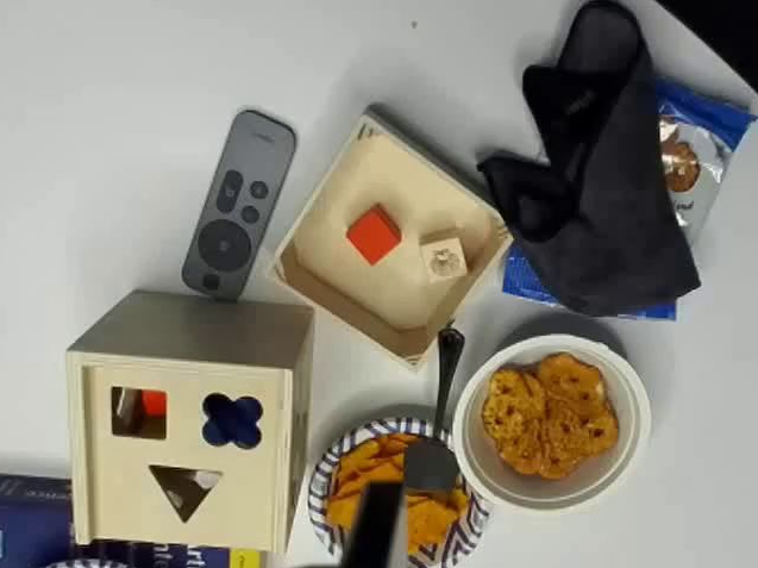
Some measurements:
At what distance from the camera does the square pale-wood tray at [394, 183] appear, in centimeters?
64.9 centimeters
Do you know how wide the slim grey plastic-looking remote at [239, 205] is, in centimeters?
4.8 centimeters
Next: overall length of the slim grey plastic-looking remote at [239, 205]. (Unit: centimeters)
14.1 centimeters
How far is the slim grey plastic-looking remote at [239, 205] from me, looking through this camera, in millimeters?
644 millimeters
